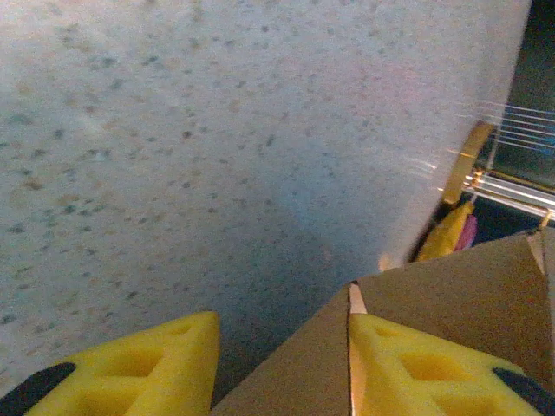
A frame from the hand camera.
Q: Quick one: depth of the spot at pixel (530, 133)? Answer in a sentence.
A: From the viewpoint of this photo, the spot at pixel (530, 133) is 0.623 m away.
Q: Estimate depth: the spot at pixel (237, 293). Answer in a sentence.
A: From where the picture was taken, the spot at pixel (237, 293) is about 0.162 m away.
Q: At what distance from the camera does the spot at pixel (234, 12) appear? Answer in a sentence.
A: The distance from the camera to the spot at pixel (234, 12) comes out to 0.103 m.
Q: Which one is closer to the lens, the spot at pixel (342, 75) or the spot at pixel (140, 215), in this image? Answer in a sentence.
A: Comparing how far the spot at pixel (342, 75) and the spot at pixel (140, 215) are from the camera, the nearer is the spot at pixel (140, 215).
Q: Estimate the camera's range to the spot at pixel (322, 79). Answer in a sentence.
A: The depth of the spot at pixel (322, 79) is 0.150 m.
